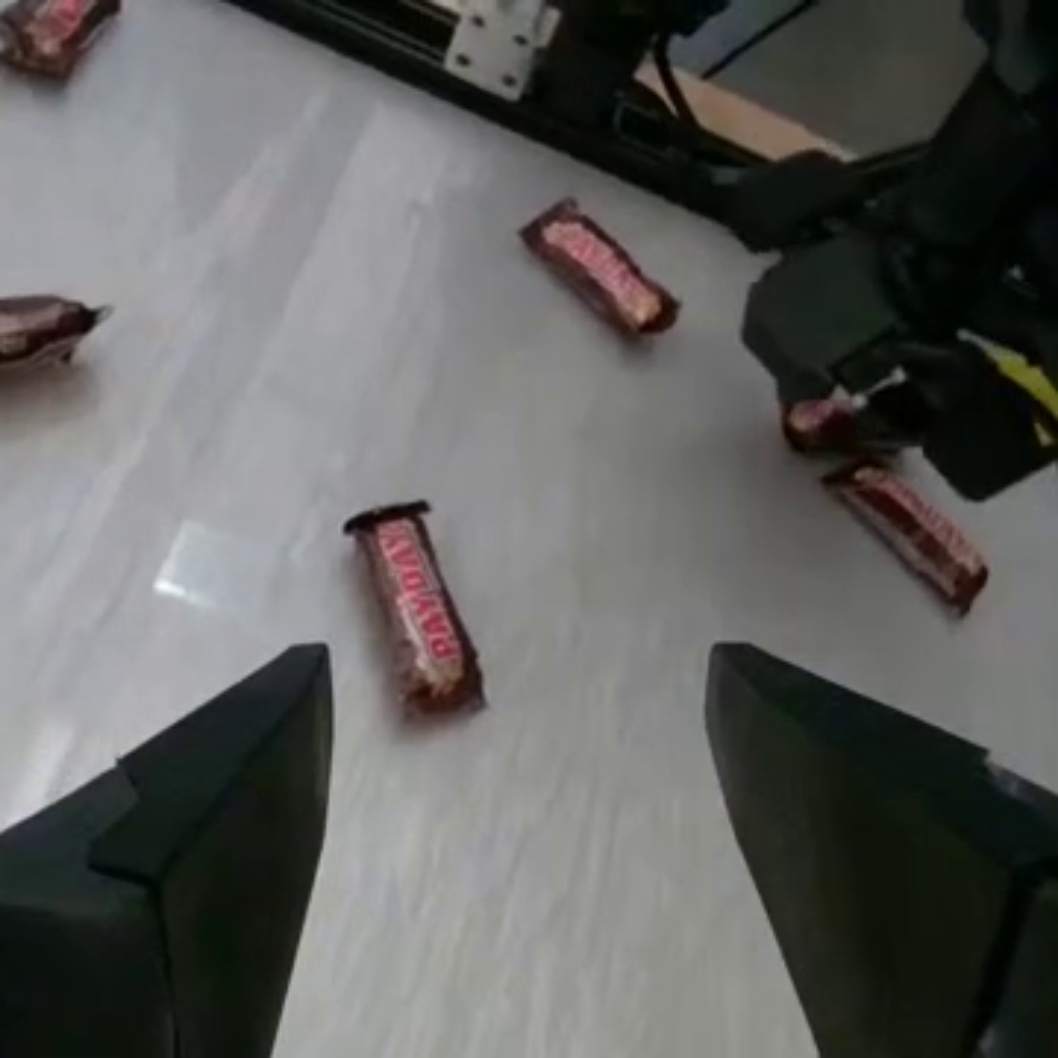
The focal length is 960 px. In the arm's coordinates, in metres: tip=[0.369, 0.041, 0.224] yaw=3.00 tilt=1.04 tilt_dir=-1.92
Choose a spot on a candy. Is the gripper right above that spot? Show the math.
Candy: at (415, 609)
Going straight down, the gripper lands at: (218, 1043)
Error right in the image ≈ 0.050 m
Error up in the image ≈ 0.146 m
Image right, in the arm's axes = (cos(yaw), sin(yaw)) = (cos(3.00), sin(3.00)) = (-0.990, 0.141)
Image up, in the arm's axes = (-sin(yaw), cos(yaw)) = (-0.141, -0.990)
Move = error right · image right + error up · image up = 0.050 · (-0.990, 0.141) + 0.146 · (-0.141, -0.990) = (-0.070, -0.137) m
New position = tip + move = (0.369, 0.041) + (-0.070, -0.137) = (0.299, -0.096) m
Distance to move = √((-0.070)² + (-0.137)²) = 0.154 m
Lined up (within 0.02 m)? 0.154 ≥ 0.02, so no
